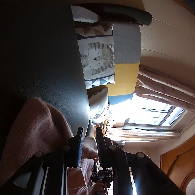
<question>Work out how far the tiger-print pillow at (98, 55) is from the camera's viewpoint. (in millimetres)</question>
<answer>~574 millimeters</answer>
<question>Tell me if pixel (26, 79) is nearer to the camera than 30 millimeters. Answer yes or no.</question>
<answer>No</answer>
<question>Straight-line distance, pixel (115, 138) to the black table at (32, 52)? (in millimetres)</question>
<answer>~2258 millimeters</answer>
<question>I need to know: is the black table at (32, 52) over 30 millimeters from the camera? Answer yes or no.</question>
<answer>Yes</answer>
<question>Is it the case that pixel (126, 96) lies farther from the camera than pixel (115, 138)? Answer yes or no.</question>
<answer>No</answer>
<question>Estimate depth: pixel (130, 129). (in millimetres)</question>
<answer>~2016 millimeters</answer>
